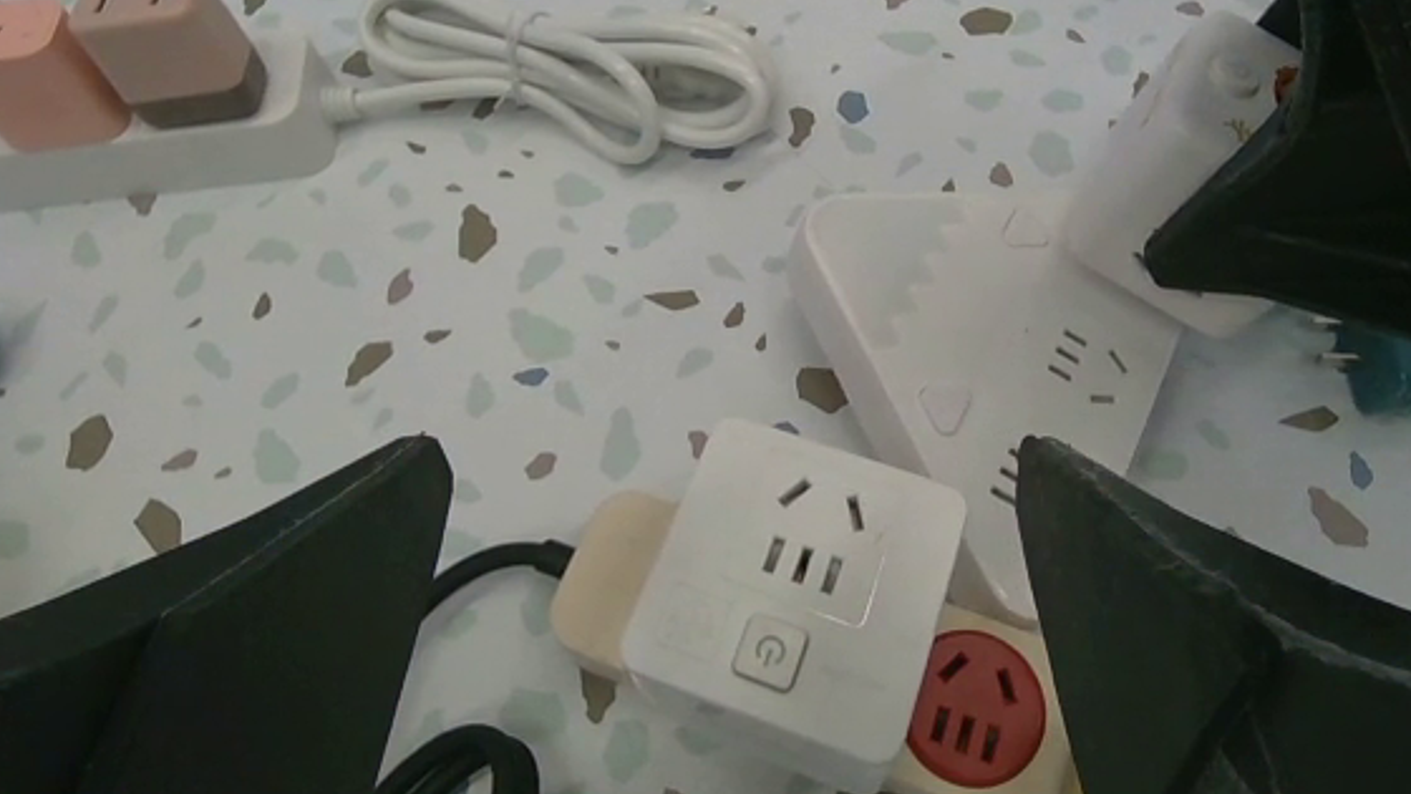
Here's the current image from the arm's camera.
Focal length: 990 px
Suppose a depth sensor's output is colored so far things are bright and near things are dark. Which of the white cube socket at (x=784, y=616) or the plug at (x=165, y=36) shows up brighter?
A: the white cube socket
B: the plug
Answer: B
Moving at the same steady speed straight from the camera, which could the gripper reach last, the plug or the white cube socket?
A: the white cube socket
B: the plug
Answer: B
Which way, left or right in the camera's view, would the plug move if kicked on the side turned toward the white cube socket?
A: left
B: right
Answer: A
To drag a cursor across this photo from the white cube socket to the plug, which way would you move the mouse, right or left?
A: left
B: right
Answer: A
